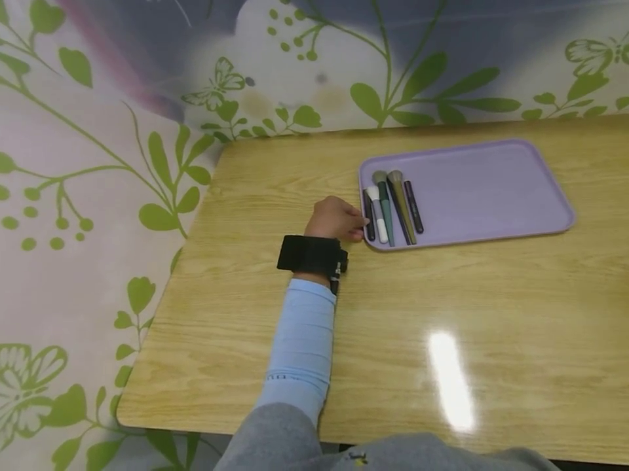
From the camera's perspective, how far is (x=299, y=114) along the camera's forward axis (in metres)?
0.636

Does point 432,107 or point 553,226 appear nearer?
point 553,226

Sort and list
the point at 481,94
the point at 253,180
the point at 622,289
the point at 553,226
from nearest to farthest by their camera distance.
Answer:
the point at 622,289, the point at 553,226, the point at 481,94, the point at 253,180

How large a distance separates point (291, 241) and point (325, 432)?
0.818ft

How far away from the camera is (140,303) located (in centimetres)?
49.6

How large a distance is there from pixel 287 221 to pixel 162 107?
1.025ft

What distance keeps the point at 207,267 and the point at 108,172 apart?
205 millimetres

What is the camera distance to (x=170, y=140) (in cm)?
56.1

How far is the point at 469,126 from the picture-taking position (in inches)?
24.68

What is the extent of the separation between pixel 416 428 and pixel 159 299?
1.361 ft

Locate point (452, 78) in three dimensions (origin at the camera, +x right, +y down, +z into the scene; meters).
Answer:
(0.214, -0.272, 0.497)

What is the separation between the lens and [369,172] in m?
0.578

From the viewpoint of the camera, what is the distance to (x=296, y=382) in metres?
0.352

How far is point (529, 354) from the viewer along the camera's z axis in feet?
1.199

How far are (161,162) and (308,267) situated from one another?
316 millimetres

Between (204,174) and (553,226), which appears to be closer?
(553,226)

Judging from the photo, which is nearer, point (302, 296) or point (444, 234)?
point (302, 296)

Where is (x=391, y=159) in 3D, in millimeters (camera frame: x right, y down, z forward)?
(139, -153, 583)

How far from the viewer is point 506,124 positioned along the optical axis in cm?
60.3

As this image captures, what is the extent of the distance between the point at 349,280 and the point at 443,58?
0.393 metres

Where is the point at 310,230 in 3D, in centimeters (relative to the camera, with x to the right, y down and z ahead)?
(-0.5, -0.7, 43.7)

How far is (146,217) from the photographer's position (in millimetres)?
507

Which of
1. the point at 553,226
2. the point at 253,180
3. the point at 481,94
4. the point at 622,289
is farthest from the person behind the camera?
the point at 253,180
